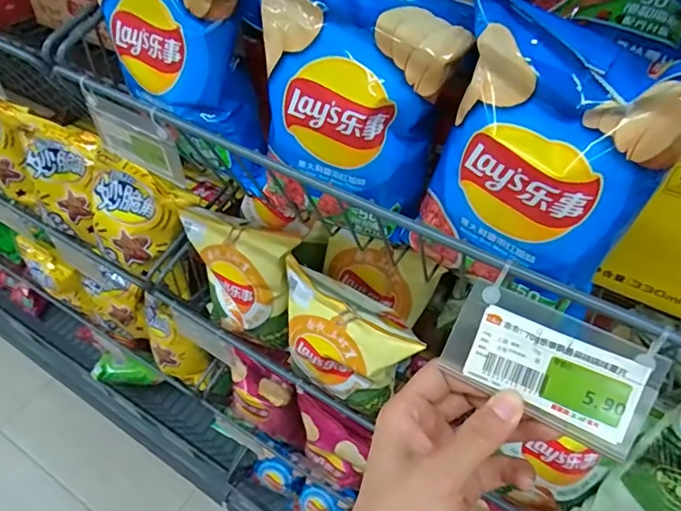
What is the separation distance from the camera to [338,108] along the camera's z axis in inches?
13.28

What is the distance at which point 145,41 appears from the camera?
39.9 centimetres

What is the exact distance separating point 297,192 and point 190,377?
0.601 m

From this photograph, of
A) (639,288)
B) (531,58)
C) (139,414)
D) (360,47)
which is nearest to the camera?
(531,58)

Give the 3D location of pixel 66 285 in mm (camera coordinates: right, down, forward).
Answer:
(-502, 55, 930)

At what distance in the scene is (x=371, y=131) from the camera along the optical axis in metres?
0.342

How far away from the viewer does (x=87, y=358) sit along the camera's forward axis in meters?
1.345

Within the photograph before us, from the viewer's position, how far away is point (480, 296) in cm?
28.0

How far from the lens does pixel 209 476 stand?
3.825 feet

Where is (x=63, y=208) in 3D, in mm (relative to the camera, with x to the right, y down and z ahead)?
(-403, -69, 740)

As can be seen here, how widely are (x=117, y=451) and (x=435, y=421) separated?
4.274 feet

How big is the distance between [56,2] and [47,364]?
107.5cm

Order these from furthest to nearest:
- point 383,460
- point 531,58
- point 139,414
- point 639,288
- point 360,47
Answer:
point 139,414 > point 639,288 > point 360,47 > point 531,58 > point 383,460

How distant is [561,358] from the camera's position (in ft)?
0.863

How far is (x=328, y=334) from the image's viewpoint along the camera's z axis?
52.2cm

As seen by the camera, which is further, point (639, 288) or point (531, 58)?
point (639, 288)

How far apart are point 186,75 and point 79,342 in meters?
1.174

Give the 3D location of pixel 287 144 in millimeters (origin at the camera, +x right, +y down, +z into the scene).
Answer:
(-39, -82, 375)

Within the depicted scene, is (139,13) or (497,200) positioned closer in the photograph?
(497,200)

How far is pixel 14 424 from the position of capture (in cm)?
145.5

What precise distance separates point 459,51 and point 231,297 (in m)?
0.404

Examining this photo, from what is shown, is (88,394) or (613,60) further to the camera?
(88,394)

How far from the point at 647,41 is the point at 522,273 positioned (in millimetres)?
166
